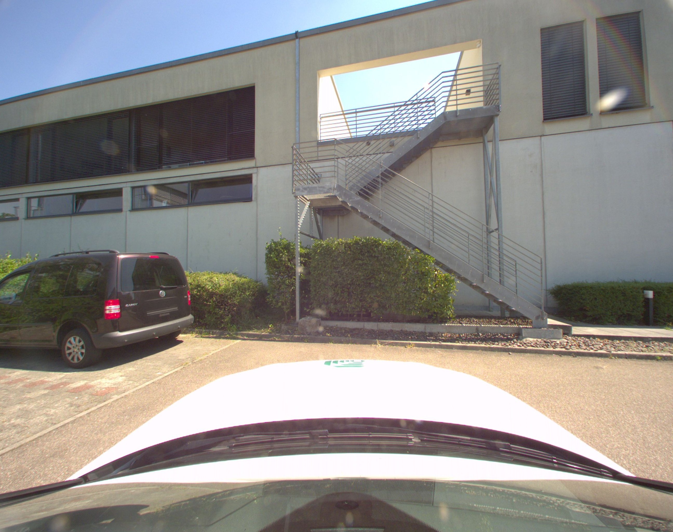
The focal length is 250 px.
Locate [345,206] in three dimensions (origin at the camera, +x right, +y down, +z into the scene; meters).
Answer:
(0.13, -1.55, 6.82)

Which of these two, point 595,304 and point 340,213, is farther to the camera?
point 340,213

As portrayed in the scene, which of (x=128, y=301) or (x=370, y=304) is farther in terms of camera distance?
(x=370, y=304)

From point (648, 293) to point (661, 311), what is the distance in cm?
41

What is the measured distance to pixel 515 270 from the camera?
6.00 metres

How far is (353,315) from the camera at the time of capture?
639 cm

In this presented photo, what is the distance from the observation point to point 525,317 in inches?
215

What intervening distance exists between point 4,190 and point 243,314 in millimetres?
14750

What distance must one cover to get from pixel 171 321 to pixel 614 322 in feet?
30.2

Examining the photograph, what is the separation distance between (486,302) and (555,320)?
1588 millimetres

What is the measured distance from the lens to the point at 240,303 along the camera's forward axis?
615cm

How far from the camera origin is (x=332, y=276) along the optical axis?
5.76m

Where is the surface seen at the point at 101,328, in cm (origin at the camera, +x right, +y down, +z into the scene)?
(-378, 100, 398)

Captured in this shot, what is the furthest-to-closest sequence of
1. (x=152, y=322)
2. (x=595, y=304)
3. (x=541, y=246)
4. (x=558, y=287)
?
(x=541, y=246) > (x=558, y=287) > (x=595, y=304) > (x=152, y=322)

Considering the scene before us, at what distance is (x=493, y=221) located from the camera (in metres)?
7.10

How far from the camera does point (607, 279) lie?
245 inches

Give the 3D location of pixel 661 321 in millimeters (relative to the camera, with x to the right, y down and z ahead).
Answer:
(6729, 1185, 5282)

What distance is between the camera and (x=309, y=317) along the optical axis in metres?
5.86

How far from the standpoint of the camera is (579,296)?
571 cm

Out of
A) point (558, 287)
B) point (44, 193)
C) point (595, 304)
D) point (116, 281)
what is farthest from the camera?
point (44, 193)

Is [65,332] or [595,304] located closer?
[65,332]

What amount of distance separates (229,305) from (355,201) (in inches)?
153

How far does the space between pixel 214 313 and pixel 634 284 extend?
951cm
